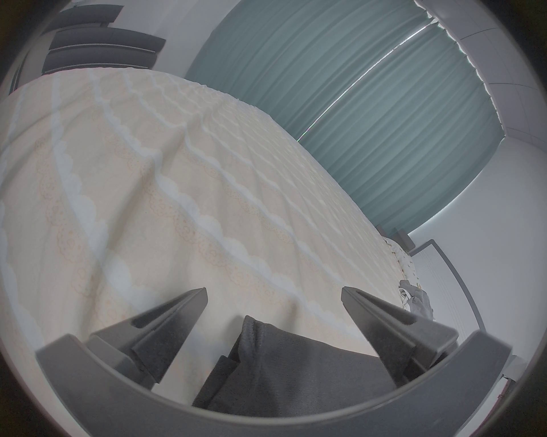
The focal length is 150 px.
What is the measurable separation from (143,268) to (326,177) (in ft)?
2.741

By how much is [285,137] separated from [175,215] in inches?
31.02

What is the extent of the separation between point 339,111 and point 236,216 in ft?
4.868

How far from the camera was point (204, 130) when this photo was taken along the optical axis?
0.220m

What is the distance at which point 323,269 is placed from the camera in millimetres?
204

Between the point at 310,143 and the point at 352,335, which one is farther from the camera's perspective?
the point at 310,143

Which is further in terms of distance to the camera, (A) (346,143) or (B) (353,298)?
(A) (346,143)

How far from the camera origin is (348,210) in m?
0.647

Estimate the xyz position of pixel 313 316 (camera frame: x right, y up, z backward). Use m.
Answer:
(0.043, -0.104, -0.137)

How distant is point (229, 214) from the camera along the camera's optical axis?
14.7cm

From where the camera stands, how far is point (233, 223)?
0.143 metres

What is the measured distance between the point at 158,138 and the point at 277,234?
184 mm

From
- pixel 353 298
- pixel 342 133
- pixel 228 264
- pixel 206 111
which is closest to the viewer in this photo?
pixel 353 298

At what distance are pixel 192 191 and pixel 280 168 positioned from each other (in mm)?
242

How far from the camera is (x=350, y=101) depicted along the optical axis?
100.7cm

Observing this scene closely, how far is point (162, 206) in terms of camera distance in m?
0.101

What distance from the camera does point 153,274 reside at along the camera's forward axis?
7.2cm

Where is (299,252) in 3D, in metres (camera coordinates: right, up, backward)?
(0.034, -0.044, -0.188)

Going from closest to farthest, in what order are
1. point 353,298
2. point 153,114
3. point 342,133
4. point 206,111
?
1. point 353,298
2. point 153,114
3. point 206,111
4. point 342,133

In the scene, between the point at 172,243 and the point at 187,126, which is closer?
the point at 172,243

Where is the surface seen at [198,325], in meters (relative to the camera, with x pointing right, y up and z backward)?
(-0.045, -0.066, -0.073)

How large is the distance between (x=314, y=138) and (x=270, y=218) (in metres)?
1.369

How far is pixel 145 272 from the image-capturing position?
70 millimetres
